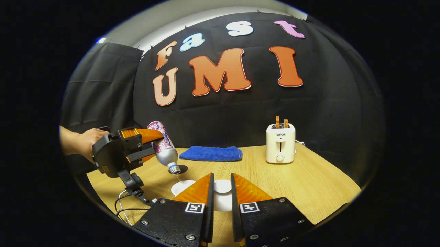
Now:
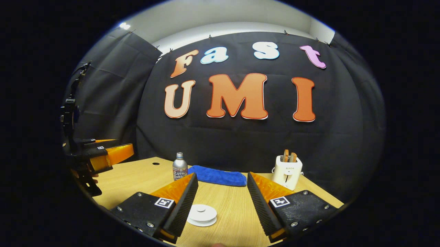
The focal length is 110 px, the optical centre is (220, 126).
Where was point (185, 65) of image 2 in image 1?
[166, 56]
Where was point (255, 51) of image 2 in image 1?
[229, 31]
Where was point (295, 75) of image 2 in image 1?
[272, 45]
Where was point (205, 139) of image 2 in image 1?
[196, 118]
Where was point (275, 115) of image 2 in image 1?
[259, 84]
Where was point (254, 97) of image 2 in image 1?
[234, 70]
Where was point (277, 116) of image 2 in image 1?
[261, 84]
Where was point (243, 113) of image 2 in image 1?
[227, 86]
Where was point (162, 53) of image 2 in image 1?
[144, 51]
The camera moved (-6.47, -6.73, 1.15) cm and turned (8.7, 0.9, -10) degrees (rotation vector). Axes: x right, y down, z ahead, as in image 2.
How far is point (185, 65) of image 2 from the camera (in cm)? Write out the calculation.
In image 1: (166, 56)
Lens distortion: too large to triangulate
Depth by eye ≈ 81.4 cm
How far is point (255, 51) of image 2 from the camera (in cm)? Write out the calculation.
In image 1: (229, 31)
Lens distortion: too large to triangulate
Depth by eye ≈ 59.8 cm
